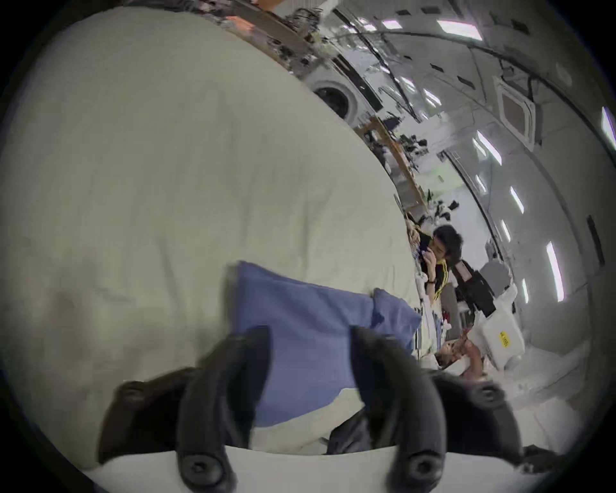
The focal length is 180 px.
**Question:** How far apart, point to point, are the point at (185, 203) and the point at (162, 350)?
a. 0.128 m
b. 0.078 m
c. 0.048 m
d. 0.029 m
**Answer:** a.

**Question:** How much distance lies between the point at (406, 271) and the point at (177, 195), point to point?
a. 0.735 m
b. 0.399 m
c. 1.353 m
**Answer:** a.

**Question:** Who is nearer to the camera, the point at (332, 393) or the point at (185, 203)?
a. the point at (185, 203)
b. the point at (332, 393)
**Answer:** a.

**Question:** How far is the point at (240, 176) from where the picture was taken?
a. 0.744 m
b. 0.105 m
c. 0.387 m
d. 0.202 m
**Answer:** d.

